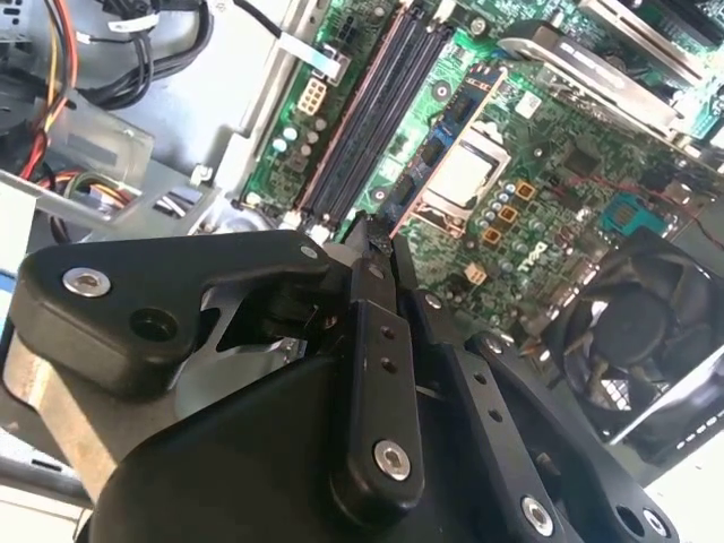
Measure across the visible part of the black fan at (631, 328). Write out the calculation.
Real size ≈ 9.0 cm
Edges: (568, 383), (702, 268)
Size in the image = √((702 - 568)² + (383 - 268)²) = 177 px
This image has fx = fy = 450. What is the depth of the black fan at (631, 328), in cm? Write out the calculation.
Depth = focal length × real size / size in the image = 450 × 9.0 / 177 = 22.9 cm
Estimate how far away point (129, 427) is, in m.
0.064
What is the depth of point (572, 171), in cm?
29.3
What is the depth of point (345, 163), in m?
0.282
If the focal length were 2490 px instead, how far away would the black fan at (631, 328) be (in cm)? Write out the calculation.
Depth = focal length × real size / size in the image = 2490 × 9.0 / 177 = 126.6 cm
